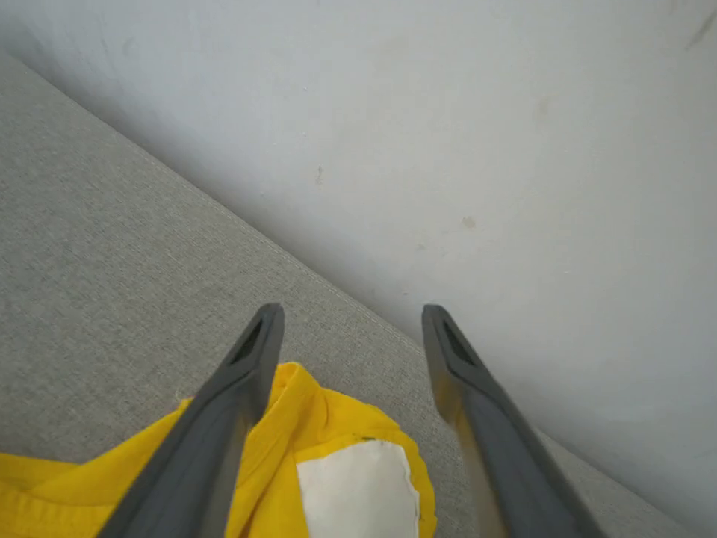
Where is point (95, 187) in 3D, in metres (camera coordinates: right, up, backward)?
(-0.185, 0.057, -0.253)

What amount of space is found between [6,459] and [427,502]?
193 mm

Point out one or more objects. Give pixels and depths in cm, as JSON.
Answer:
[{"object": "wall", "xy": [549, 149], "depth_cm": 20.8}]

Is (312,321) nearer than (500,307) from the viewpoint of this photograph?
Yes

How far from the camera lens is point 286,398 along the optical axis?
0.618 ft

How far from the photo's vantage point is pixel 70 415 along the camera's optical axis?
0.167 metres

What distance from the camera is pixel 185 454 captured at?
0.062 m

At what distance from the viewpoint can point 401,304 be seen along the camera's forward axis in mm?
362

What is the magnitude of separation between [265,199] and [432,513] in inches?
11.72

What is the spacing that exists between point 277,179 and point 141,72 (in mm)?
168

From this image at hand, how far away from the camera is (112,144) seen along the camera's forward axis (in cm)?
28.5

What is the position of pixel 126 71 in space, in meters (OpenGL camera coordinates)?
(-0.230, 0.195, -0.354)

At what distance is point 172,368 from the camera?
0.643 ft

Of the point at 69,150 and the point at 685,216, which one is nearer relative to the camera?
the point at 685,216

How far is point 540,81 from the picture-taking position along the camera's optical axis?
0.189 metres

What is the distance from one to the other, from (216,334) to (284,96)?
0.597 feet

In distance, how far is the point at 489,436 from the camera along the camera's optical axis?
69mm

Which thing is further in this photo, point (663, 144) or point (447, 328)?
point (663, 144)
